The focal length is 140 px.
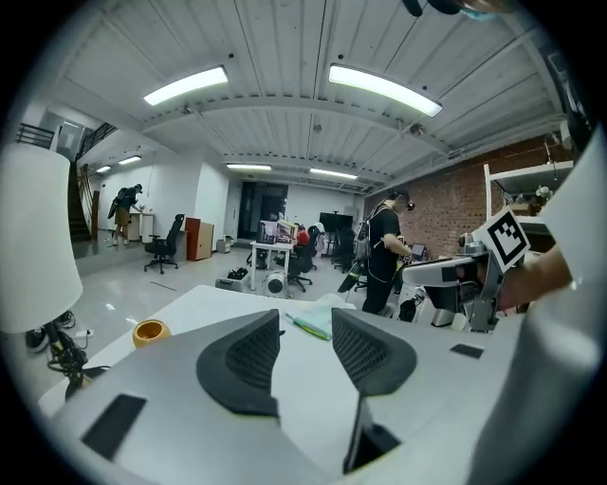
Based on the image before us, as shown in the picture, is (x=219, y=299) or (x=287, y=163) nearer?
(x=219, y=299)

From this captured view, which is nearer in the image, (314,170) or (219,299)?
(219,299)

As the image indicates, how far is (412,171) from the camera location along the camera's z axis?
8.727ft

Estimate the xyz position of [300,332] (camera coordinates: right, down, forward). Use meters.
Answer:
(-0.011, 0.278, 0.392)

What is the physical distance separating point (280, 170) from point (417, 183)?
3.656 meters

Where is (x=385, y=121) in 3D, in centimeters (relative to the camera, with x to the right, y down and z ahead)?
(115.8, -171.3, 150.2)

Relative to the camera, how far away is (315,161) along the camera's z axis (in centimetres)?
344.2

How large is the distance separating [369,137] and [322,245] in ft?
8.360

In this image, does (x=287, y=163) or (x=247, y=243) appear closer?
(x=287, y=163)

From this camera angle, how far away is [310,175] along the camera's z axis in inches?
159.03

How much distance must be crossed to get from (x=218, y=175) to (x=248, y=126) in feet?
6.150

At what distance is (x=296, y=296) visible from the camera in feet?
6.942

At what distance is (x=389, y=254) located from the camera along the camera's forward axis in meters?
1.065

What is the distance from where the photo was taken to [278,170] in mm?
4040

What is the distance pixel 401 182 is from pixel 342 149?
5.471 feet

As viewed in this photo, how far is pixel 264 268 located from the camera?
3.135 meters

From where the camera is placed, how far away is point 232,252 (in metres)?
4.196

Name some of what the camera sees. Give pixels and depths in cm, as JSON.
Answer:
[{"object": "pencil pouch", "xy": [315, 321], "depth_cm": 42.1}]
